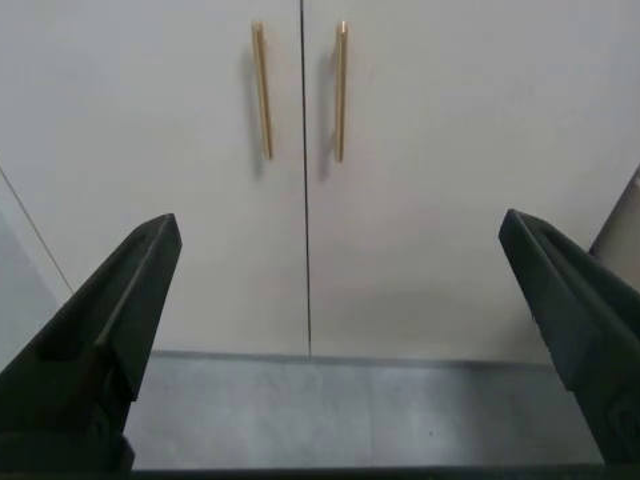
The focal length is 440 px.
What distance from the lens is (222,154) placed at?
0.543 m

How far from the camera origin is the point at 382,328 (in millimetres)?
795

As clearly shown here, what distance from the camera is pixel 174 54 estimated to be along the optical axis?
0.457 meters

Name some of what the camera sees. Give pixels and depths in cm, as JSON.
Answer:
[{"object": "cabinet doors", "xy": [420, 200], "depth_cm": 59.0}]

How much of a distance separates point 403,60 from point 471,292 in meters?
0.409

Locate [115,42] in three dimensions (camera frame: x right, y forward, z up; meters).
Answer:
(-0.216, 0.449, 0.209)

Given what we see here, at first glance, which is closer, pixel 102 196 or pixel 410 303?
pixel 102 196

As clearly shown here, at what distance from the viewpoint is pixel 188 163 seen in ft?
1.810

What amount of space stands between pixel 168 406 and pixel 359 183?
2.113 ft

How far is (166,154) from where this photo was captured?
54.3 centimetres

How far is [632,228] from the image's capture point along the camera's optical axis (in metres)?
0.570

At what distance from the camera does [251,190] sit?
1.908ft

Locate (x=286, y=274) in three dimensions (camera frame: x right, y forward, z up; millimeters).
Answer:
(-56, 696, -55)

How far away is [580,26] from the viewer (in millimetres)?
433

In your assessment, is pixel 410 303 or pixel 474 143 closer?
pixel 474 143

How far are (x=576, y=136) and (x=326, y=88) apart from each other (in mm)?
304

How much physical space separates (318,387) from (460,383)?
0.307m
